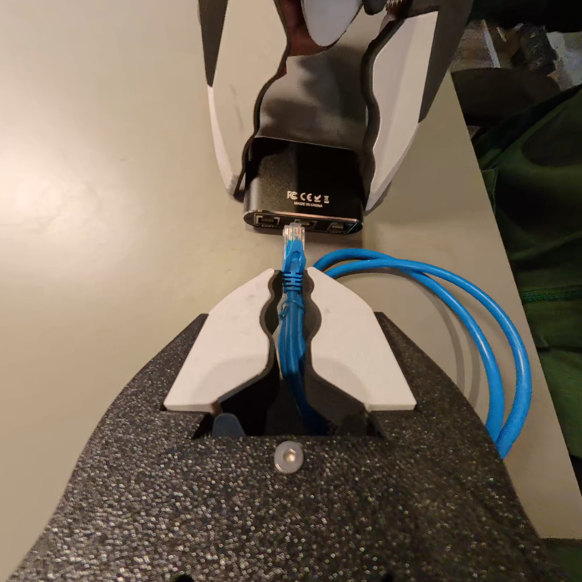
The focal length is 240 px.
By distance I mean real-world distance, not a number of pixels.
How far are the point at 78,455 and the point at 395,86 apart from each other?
242 millimetres

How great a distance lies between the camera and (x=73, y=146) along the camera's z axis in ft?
0.500

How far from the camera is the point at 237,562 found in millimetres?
38

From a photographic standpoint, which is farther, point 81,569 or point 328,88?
point 328,88

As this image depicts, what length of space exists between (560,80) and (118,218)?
222.4 cm

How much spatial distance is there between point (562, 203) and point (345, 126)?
0.547ft

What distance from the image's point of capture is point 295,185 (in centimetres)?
14.9

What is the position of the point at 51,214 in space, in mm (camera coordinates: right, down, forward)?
(-140, -45, 143)

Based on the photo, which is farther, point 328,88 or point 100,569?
point 328,88

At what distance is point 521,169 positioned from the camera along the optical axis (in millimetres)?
208

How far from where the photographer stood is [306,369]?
0.073 meters

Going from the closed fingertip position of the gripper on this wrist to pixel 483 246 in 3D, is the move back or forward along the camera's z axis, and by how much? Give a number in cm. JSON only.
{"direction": "forward", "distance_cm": 4.6}

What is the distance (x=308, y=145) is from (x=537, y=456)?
0.832 ft

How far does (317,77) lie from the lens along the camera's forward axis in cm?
19.4

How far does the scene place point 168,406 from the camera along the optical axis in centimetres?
6.3

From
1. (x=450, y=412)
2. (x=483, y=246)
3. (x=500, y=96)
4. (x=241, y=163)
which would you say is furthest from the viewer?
(x=500, y=96)

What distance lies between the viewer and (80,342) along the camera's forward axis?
13.3cm

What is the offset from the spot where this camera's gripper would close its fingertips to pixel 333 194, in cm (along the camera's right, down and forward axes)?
(2.7, -5.0, 0.8)

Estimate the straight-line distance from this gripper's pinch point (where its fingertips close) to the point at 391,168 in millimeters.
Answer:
87

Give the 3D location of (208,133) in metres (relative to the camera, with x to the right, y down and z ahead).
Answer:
(-0.058, -0.110, 0.170)

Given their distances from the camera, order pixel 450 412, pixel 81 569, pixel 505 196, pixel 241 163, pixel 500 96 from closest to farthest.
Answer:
pixel 81 569
pixel 450 412
pixel 241 163
pixel 505 196
pixel 500 96

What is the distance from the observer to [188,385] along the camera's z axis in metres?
0.068

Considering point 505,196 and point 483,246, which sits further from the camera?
point 505,196

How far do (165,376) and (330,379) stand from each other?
1.86 inches

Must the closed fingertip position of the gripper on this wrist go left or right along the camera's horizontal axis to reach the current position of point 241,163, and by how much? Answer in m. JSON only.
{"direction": "left", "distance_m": 0.028}

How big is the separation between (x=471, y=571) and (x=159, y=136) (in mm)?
225

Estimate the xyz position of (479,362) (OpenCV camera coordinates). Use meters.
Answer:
(0.131, 0.050, 0.170)
